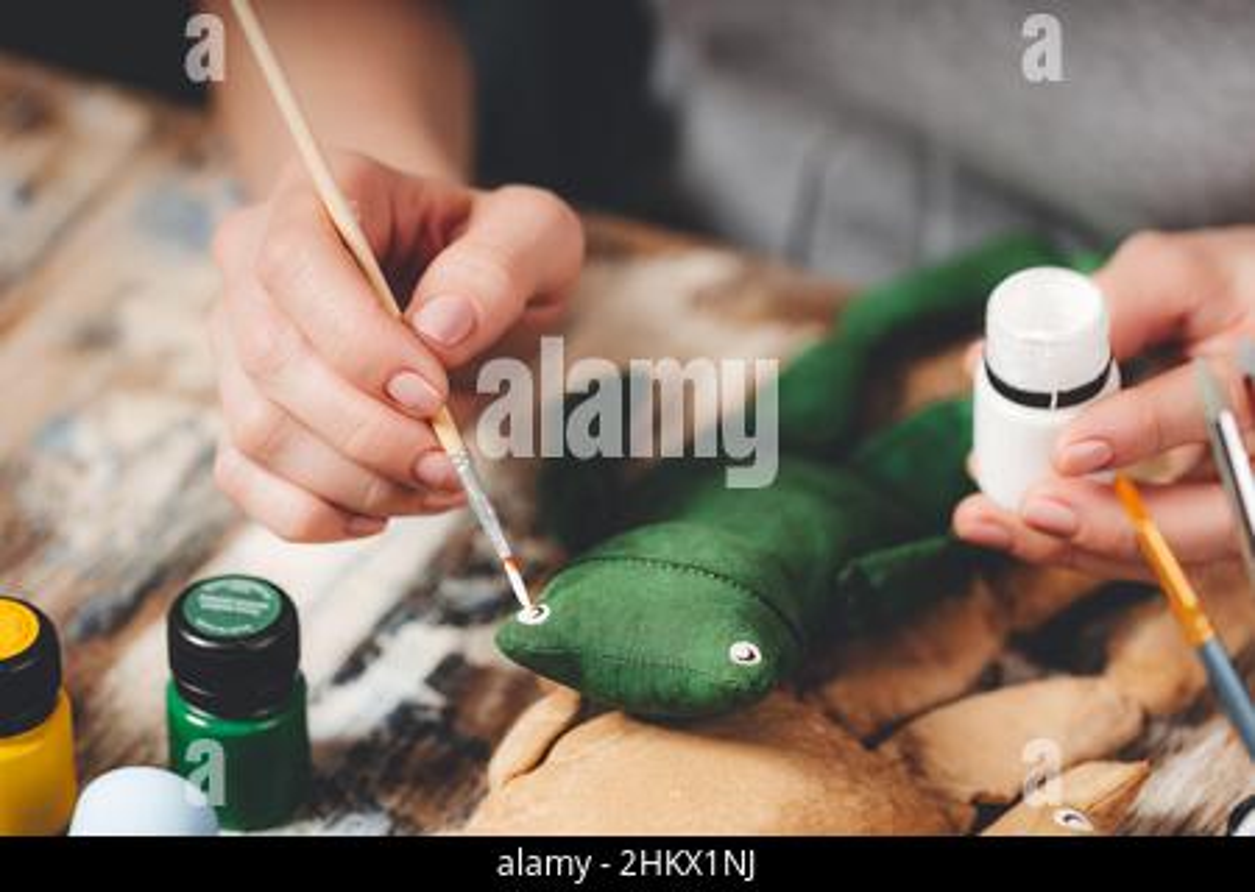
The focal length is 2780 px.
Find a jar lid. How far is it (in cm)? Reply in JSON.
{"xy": [235, 648], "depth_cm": 66.8}
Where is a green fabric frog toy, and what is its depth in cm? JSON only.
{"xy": [776, 544], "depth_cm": 69.9}
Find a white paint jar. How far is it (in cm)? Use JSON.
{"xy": [1036, 374], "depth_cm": 67.3}
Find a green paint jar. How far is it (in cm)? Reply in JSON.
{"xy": [238, 701], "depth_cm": 67.7}
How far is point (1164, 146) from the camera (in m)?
0.88
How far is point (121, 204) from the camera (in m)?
0.91
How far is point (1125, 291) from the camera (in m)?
0.74
